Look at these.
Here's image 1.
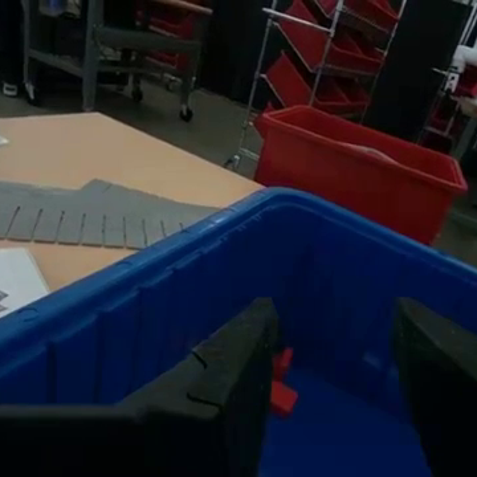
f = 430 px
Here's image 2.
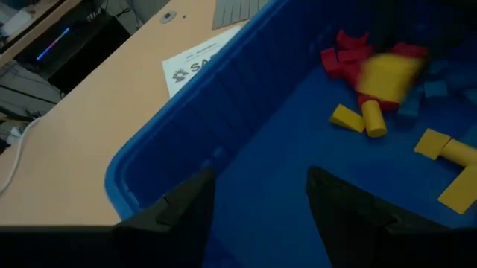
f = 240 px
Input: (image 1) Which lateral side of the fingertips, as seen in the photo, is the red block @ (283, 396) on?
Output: left
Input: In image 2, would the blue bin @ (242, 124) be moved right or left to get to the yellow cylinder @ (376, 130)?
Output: right
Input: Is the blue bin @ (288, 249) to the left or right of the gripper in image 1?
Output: left
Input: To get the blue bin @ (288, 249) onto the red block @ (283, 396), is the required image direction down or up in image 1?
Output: down
